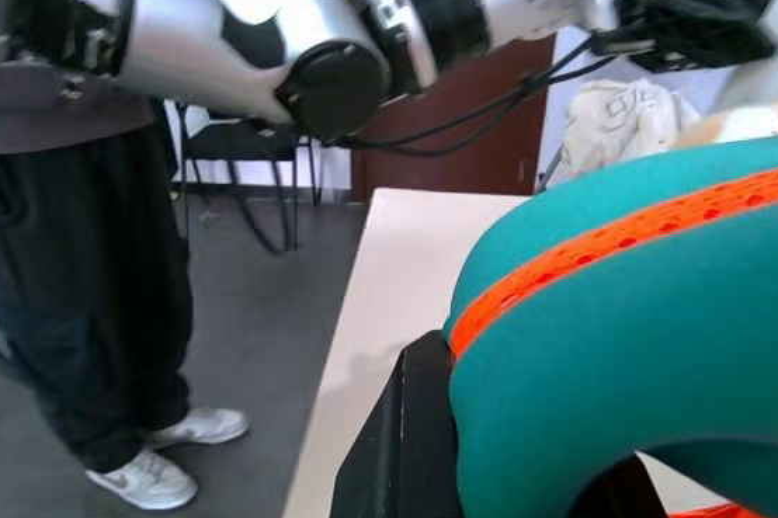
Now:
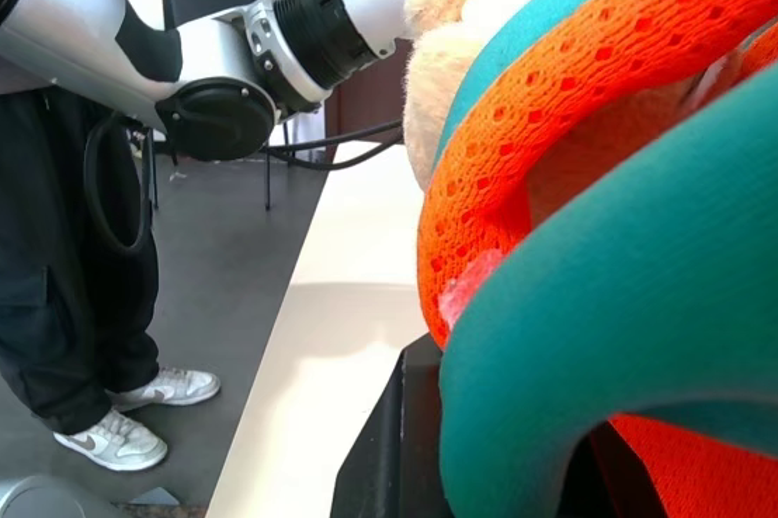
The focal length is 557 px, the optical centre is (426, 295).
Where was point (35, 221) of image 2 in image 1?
[80, 265]
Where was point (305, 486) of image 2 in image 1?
out of view
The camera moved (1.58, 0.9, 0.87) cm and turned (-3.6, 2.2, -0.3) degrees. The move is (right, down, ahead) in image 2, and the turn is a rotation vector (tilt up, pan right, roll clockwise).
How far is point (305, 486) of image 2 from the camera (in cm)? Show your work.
Match in image 1: out of view, so can't triangulate
Depth by eye: about 30.2 cm
